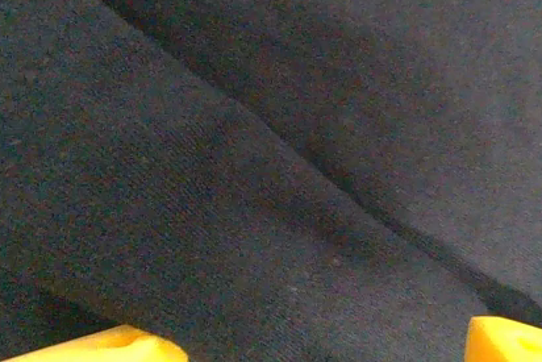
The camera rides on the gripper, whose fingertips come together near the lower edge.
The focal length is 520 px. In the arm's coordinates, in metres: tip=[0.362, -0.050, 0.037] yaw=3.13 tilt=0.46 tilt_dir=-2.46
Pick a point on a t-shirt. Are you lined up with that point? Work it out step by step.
T-shirt: pixel (286, 138)
Where the gripper would land: (311, 327)
Gap right in the picture: about 0.000 m
Gap up in the picture: about 0.035 m
Picture right, in the arm's axes = (cos(yaw), sin(yaw)) = (cos(3.13), sin(3.13)) = (-1.000, 0.012)
Picture up, in the arm's axes = (-sin(yaw), cos(yaw)) = (-0.012, -1.000)
Move = gap right * picture right + gap up * picture up = 0.000 * (-1.000, 0.012) + 0.035 * (-0.012, -1.000) = (0.000, -0.035) m
Target = tip + move = (0.362, -0.050) + (0.000, -0.035) = (0.362, -0.085) m
Distance to move = sqrt(0.000^2 + (-0.035)^2) = 0.035 m
Lined up (within 0.02 m)? 0.035 >= 0.02, so no
